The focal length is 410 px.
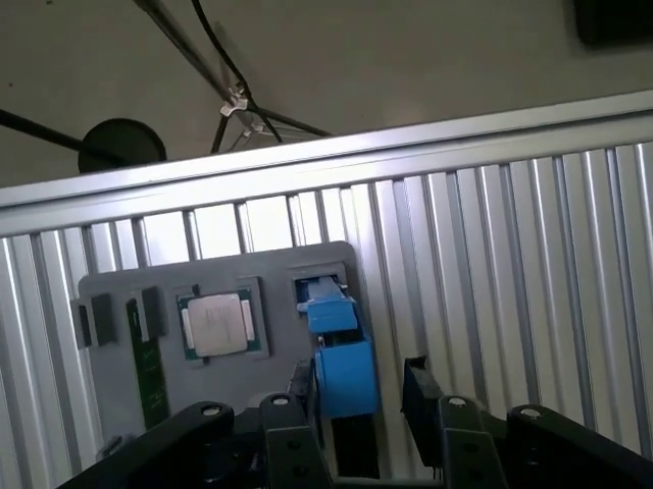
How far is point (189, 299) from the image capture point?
28.7 cm

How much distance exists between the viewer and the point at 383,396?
298 mm

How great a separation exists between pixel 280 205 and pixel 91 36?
114.7 cm

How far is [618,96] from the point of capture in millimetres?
297

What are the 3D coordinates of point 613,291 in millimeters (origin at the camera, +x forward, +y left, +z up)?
(300, -216, -31)

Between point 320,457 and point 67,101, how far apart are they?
4.303ft

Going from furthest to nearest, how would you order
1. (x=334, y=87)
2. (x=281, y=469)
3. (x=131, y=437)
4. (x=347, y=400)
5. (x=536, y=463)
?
1. (x=334, y=87)
2. (x=131, y=437)
3. (x=347, y=400)
4. (x=536, y=463)
5. (x=281, y=469)

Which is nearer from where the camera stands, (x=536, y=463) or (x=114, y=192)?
(x=536, y=463)

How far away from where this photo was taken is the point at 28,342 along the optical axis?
0.30 meters

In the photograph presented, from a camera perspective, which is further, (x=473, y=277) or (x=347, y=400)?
(x=473, y=277)

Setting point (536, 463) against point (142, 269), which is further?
point (142, 269)

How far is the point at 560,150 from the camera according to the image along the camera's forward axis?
30.1cm

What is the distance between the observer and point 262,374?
0.943 feet

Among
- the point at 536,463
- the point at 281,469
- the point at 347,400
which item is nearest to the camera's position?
the point at 281,469

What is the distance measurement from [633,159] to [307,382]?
12.29 inches

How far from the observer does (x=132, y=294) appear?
0.923 ft

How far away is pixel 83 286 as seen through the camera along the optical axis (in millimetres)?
296

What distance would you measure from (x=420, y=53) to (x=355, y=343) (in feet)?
3.70

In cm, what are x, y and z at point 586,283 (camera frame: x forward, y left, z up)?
(30.0, -19.5, -2.5)

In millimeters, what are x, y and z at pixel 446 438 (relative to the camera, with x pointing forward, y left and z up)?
(90, -27, -42)

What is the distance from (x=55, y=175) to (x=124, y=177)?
1.00 meters

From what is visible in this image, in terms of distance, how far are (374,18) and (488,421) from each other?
120.4 centimetres

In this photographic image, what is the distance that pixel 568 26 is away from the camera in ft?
3.59
